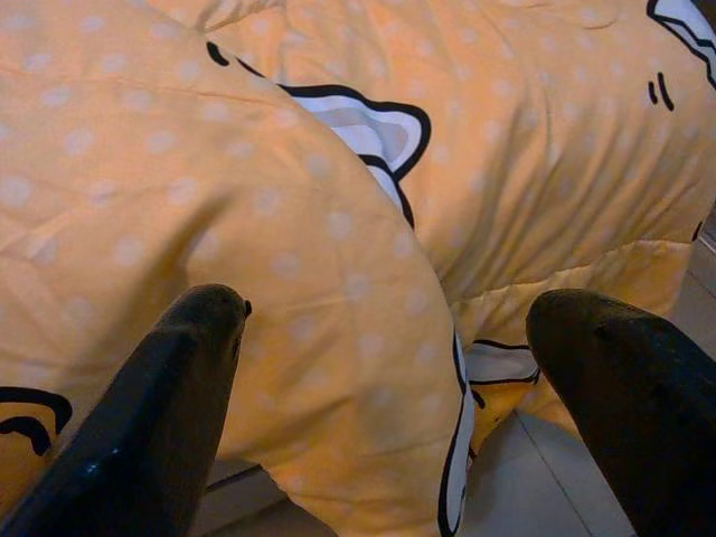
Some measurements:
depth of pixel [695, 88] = 32 cm
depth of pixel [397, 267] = 21 cm
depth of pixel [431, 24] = 28 cm
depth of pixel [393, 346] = 21 cm
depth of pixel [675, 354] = 7 cm
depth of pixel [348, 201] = 20 cm
